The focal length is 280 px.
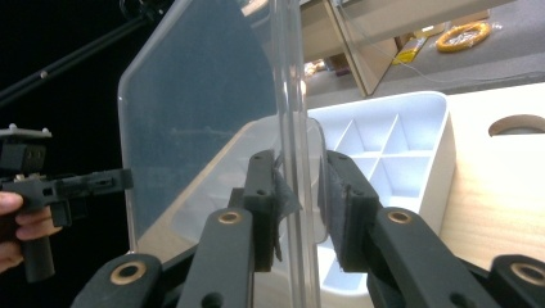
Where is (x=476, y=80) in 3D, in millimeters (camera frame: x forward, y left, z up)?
(1385, -1020, 368)

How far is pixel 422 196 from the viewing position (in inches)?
8.20

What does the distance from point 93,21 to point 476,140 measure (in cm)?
138.1

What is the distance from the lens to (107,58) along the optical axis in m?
1.19

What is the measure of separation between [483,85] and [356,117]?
1357 mm

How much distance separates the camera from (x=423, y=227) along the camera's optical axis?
0.07 m

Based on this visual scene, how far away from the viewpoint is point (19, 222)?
283mm

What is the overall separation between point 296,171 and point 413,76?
1.85 metres

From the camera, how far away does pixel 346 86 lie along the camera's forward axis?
194.4 centimetres

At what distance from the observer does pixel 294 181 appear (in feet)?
0.28

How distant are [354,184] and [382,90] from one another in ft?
5.97

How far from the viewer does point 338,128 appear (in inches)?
15.29

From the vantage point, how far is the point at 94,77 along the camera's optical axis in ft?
3.84

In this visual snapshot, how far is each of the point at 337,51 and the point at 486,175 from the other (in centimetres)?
151.1

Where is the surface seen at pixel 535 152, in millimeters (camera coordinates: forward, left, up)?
(273, -259, 2)

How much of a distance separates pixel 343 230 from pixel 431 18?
5.385 ft

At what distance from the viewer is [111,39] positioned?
46.59 inches

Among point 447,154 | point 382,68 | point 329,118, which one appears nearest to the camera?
point 447,154

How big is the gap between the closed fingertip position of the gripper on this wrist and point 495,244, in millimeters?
226

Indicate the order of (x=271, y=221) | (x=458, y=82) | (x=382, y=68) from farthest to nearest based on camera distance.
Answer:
(x=382, y=68), (x=458, y=82), (x=271, y=221)

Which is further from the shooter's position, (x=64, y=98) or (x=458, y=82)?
(x=458, y=82)

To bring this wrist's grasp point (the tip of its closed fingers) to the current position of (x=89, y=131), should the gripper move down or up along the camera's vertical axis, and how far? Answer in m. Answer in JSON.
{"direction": "up", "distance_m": 0.101}

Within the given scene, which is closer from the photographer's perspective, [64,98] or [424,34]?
[64,98]

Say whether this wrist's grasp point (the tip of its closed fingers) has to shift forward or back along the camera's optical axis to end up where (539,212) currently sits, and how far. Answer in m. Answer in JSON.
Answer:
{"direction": "forward", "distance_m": 0.121}

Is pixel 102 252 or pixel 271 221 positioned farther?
pixel 102 252

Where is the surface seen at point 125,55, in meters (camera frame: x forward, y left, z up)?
(1.236, 0.653, 0.437)

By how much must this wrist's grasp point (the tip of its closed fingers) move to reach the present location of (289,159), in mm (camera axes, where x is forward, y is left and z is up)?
(-25, 3, 5)
